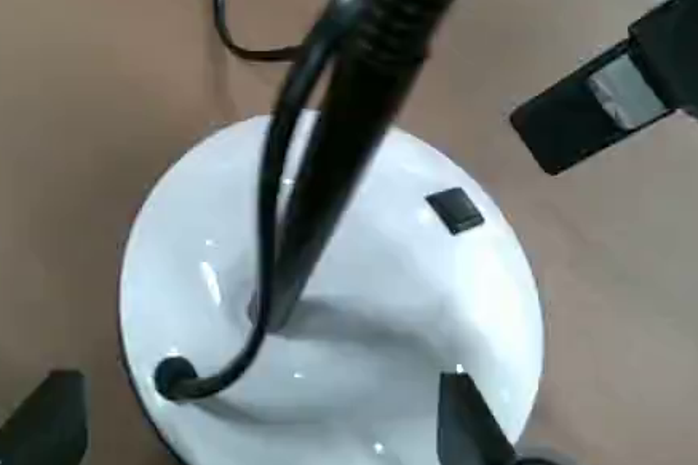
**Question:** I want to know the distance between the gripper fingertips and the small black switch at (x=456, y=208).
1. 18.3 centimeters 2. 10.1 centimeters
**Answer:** 2. 10.1 centimeters

